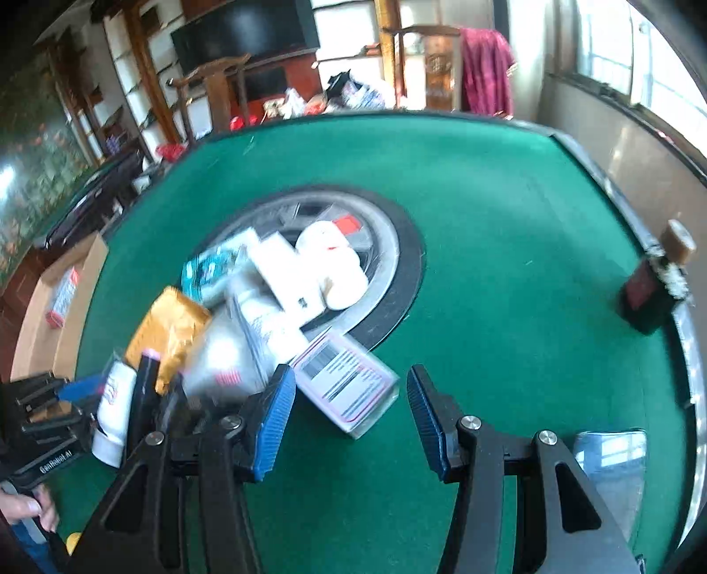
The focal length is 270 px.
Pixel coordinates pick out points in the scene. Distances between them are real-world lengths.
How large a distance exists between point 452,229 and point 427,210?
0.112 feet

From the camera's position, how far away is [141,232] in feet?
1.097

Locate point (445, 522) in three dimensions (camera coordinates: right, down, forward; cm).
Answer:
(5.1, 11.8, 10.3)

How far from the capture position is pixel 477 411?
13.8 cm

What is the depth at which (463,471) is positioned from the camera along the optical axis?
0.062 meters

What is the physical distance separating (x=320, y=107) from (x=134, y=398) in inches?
78.95

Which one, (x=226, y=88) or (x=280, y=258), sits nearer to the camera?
(x=280, y=258)

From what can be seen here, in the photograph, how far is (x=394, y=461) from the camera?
130mm

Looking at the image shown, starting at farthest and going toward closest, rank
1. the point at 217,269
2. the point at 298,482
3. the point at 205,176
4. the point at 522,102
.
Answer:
the point at 522,102 > the point at 205,176 > the point at 217,269 > the point at 298,482

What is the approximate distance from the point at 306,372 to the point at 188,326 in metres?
0.112

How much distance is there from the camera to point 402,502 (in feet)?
0.377

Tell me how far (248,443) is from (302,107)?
6.537 ft

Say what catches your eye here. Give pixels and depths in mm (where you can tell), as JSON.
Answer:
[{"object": "small dark bottle", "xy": [654, 287]}, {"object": "barcode-labelled box", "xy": [349, 384], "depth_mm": 122}, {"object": "round grey disc", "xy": [398, 247], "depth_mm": 224}]

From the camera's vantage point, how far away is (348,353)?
0.434ft

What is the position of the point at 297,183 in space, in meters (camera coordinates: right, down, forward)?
(-0.065, -0.145, 0.315)

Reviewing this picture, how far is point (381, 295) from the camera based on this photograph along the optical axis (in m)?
0.197

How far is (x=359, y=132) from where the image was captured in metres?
0.405

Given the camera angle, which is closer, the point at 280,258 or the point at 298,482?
the point at 298,482
